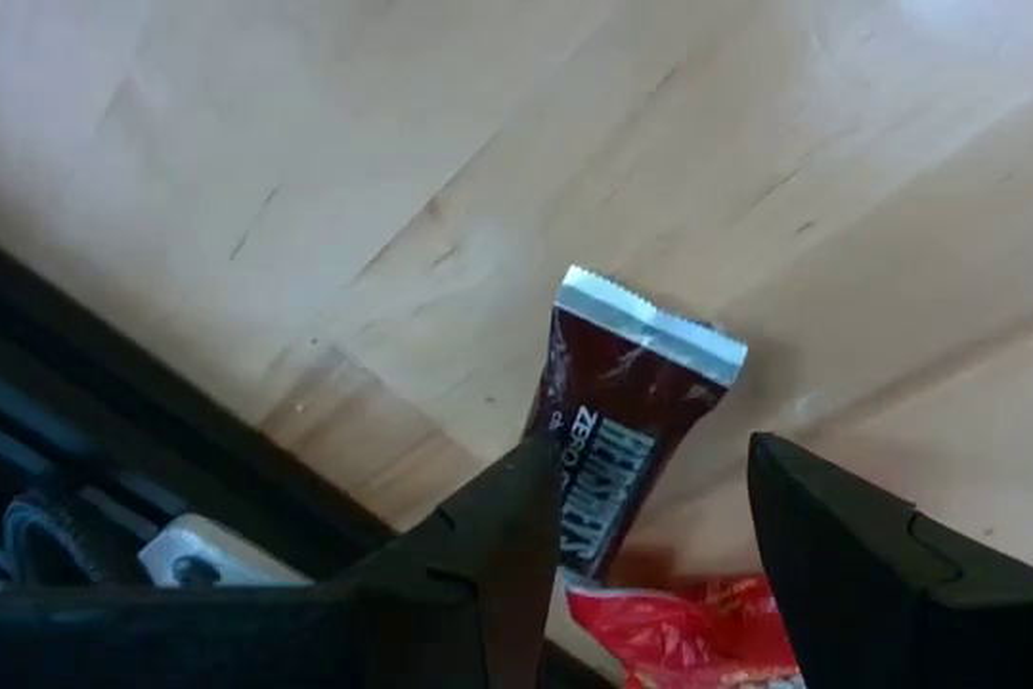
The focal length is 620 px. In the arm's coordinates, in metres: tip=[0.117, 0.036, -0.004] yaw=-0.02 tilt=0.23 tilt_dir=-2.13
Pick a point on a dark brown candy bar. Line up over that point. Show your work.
Dark brown candy bar: at (626, 431)
Spot straight below the gripper: (657, 458)
Error right in the picture ≈ -0.005 m
Error up in the picture ≈ 0.008 m
Picture right, in the arm's axes = (cos(yaw), sin(yaw)) = (cos(-0.02), sin(-0.02)) = (1.000, -0.020)
Picture up, in the arm's axes = (-sin(yaw), cos(yaw)) = (0.020, 1.000)
Move = error right × picture right + error up × picture up = -0.005 × (1.000, -0.020) + 0.008 × (0.020, 1.000) = (-0.005, 0.008) m
Target = tip + move = (0.117, 0.036) + (-0.005, 0.008) = (0.112, 0.044) m
Distance to move = √((-0.005)² + 0.008²) = 0.009 m
Already lined up (within 0.02 m)? 0.009 < 0.02, so yes
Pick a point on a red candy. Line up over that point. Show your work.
Red candy: at (689, 622)
Spot straight below the gripper: (657, 458)
Error right in the picture ≈ 0.009 m
Error up in the picture ≈ -0.044 m
Picture right, in the arm's axes = (cos(yaw), sin(yaw)) = (cos(-0.02), sin(-0.02)) = (1.000, -0.020)
Picture up, in the arm's axes = (-sin(yaw), cos(yaw)) = (0.020, 1.000)
Move = error right × picture right + error up × picture up = 0.009 × (1.000, -0.020) + (-0.044) × (0.020, 1.000) = (0.008, -0.044) m
Target = tip + move = (0.117, 0.036) + (0.008, -0.044) = (0.125, -0.008) m
Distance to move = √(0.008² + (-0.044)²) = 0.045 m
Already lined up (within 0.02 m)? 0.045 ≥ 0.02, so no
